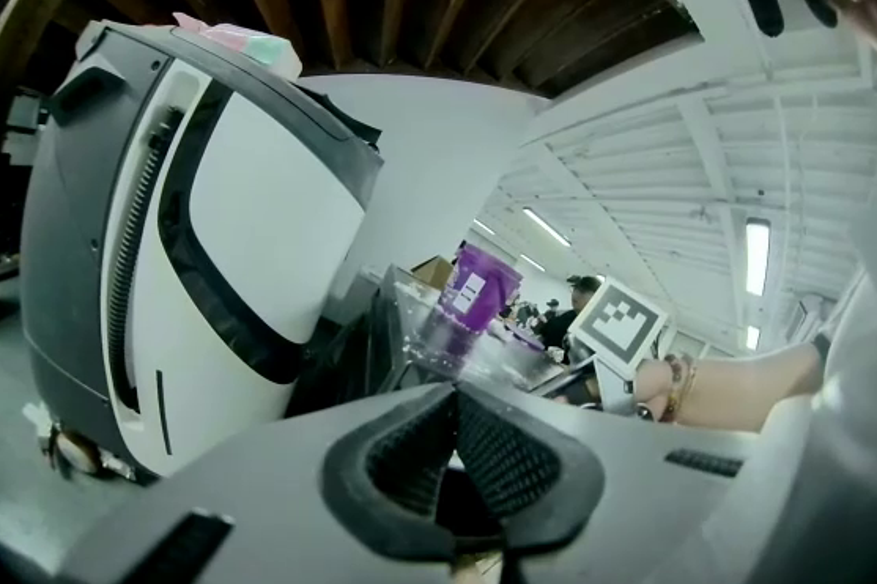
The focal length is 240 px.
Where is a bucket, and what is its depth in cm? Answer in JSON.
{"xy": [484, 284], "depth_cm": 50.0}
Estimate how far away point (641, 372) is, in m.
0.163
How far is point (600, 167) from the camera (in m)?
2.217
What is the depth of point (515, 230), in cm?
476.5
